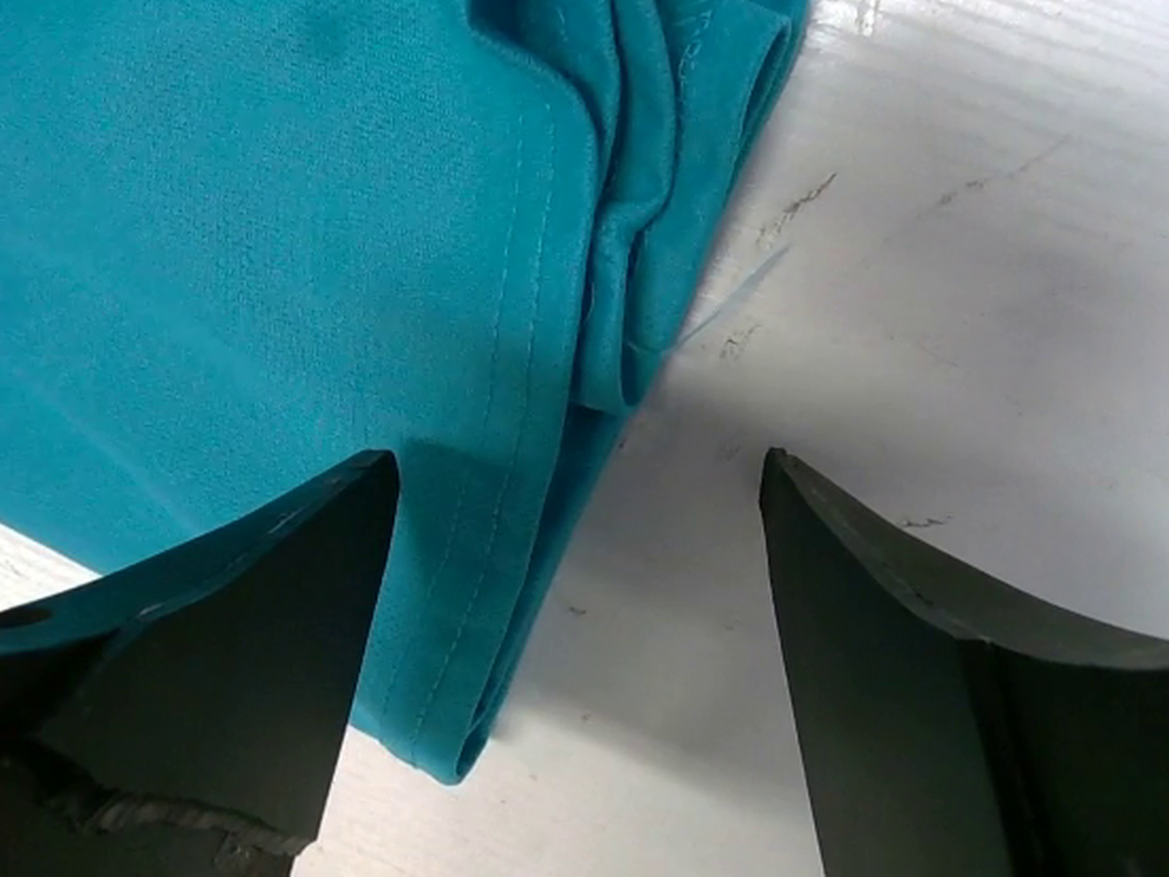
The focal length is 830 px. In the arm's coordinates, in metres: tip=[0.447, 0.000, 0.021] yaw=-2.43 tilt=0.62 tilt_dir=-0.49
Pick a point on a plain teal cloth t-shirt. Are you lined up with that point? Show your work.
Plain teal cloth t-shirt: at (329, 156)
Going straight down, the gripper lands at: (580, 467)
Error right in the picture ≈ -0.044 m
Error up in the picture ≈ 0.054 m
Picture right, in the arm's axes = (cos(yaw), sin(yaw)) = (cos(-2.43), sin(-2.43)) = (-0.757, -0.653)
Picture up, in the arm's axes = (-sin(yaw), cos(yaw)) = (0.653, -0.757)
Move = error right × picture right + error up × picture up = -0.044 × (-0.757, -0.653) + 0.054 × (0.653, -0.757) = (0.069, -0.012) m
New position = tip + move = (0.447, 0.000) + (0.069, -0.012) = (0.516, -0.012) m
Length of the move = √(0.069² + (-0.012)²) = 0.070 m
Lined up (within 0.02 m)? 0.070 ≥ 0.02, so no
